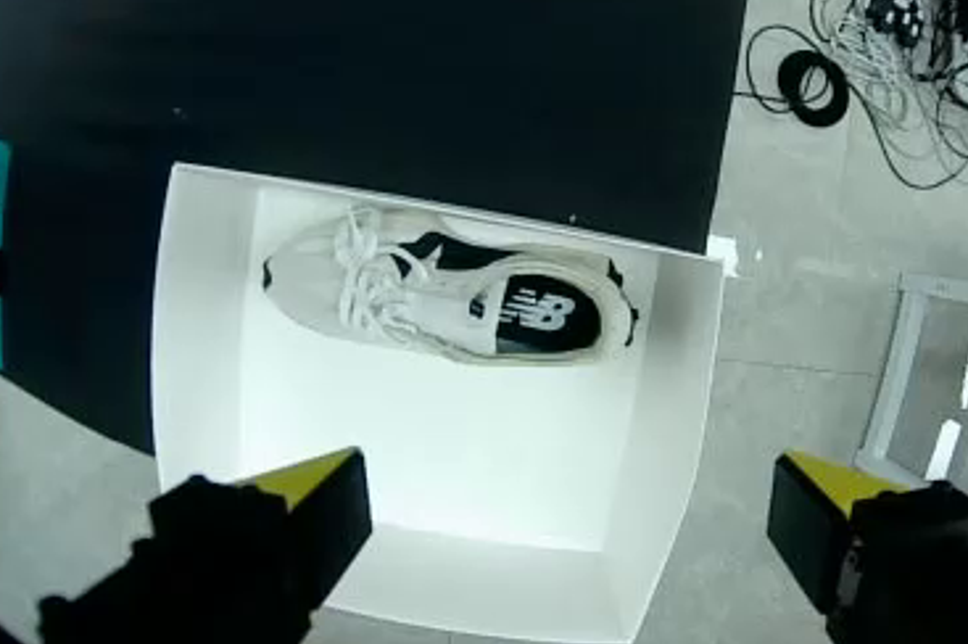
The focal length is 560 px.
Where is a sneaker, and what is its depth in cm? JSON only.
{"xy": [396, 278], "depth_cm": 38.4}
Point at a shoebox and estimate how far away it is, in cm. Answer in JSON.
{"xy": [531, 486], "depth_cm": 48.1}
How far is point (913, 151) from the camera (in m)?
1.30
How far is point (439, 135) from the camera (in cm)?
45.6
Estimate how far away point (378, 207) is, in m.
0.44
